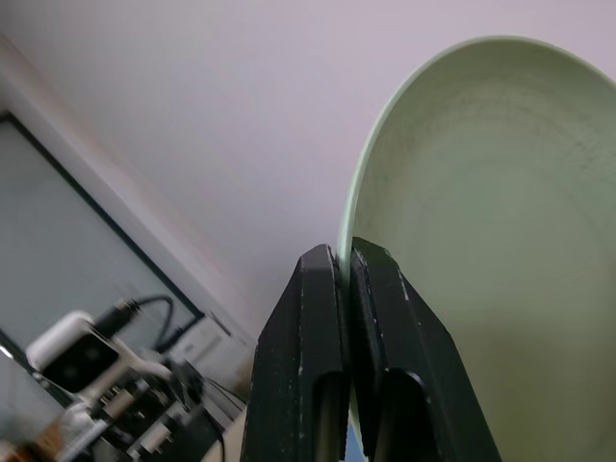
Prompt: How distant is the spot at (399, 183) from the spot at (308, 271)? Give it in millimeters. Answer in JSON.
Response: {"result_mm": 62}

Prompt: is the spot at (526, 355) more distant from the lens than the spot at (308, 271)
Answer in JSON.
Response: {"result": true}

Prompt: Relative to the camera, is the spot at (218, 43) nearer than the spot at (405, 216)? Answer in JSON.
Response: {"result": false}

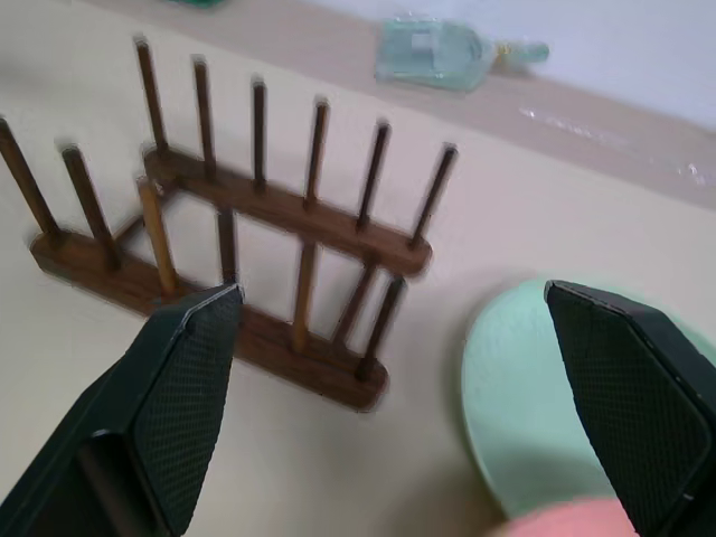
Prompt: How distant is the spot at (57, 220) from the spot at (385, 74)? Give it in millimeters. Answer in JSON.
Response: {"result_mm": 359}

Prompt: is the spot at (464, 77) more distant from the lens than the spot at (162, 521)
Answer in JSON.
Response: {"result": true}

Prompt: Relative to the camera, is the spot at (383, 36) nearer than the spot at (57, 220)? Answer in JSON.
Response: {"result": false}

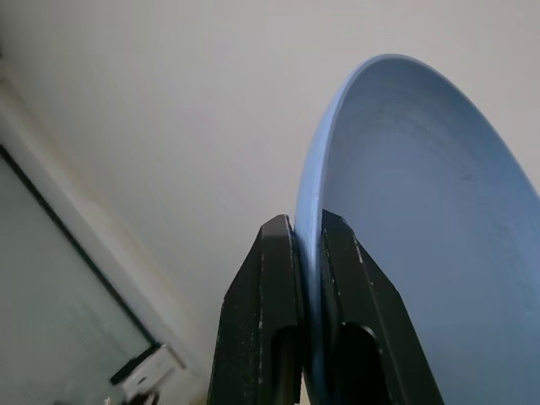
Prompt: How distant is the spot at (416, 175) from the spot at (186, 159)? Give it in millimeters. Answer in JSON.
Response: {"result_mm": 790}

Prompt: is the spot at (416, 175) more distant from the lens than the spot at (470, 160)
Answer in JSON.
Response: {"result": false}

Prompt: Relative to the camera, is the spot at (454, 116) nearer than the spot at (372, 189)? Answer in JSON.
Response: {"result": false}

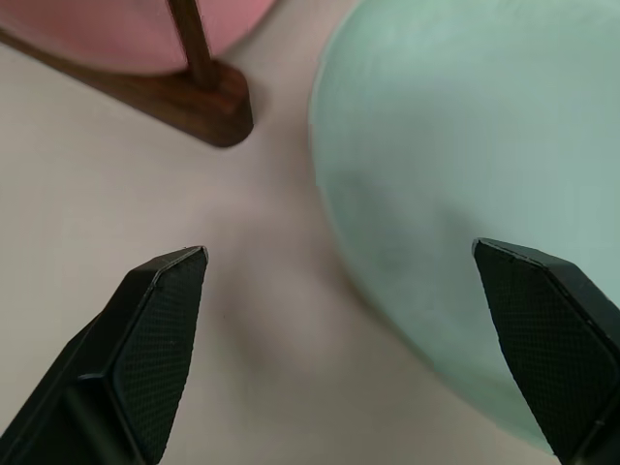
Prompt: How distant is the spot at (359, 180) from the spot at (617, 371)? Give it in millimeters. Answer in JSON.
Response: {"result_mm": 89}

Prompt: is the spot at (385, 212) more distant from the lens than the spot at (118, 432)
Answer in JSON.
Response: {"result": true}

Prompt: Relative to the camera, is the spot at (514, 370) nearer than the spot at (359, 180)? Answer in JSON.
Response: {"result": true}

